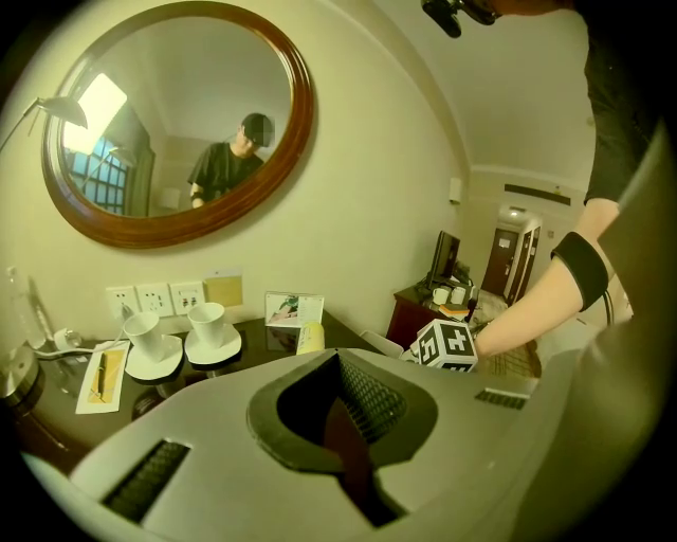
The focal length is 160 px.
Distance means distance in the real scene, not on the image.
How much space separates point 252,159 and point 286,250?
0.925ft

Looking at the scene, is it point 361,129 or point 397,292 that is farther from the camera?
point 397,292

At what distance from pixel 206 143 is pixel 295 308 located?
504 mm

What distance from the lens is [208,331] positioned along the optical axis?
28.3 centimetres

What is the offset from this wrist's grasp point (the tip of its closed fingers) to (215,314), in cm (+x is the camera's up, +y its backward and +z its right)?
(-6.6, -21.9, -30.0)

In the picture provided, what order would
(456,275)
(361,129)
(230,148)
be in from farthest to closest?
(456,275)
(361,129)
(230,148)

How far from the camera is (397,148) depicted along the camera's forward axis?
0.72m

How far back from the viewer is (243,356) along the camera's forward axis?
32.3 cm

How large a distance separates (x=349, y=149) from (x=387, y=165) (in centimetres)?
26.8

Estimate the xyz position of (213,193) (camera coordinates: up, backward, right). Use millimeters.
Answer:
(177, -312, -294)

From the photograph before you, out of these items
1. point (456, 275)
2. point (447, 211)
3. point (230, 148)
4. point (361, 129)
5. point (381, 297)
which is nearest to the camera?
point (230, 148)

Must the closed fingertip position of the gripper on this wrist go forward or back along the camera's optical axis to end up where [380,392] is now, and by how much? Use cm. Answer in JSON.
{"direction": "back", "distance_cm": 5.4}

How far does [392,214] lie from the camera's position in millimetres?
830

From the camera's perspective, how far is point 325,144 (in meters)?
0.47

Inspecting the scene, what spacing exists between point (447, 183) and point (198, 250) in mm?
2133

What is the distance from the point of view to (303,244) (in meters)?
0.53

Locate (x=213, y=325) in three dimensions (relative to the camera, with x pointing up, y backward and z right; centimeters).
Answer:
(-12.8, -28.5, -26.3)

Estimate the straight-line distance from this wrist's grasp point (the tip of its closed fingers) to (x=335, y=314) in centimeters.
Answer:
65.4

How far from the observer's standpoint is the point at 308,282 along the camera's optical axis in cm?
58.7

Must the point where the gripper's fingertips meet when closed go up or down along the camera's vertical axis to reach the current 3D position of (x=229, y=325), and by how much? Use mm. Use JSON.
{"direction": "down", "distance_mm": 115}

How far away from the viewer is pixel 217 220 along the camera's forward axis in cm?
32.9

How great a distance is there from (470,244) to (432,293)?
260.7 cm

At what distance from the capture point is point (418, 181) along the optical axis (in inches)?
37.30

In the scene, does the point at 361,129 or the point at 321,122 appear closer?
the point at 321,122

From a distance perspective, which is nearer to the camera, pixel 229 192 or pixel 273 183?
pixel 229 192

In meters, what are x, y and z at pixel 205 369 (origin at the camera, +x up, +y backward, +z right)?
(-0.224, -0.252, -0.278)

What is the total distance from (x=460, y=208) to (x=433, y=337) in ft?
9.48
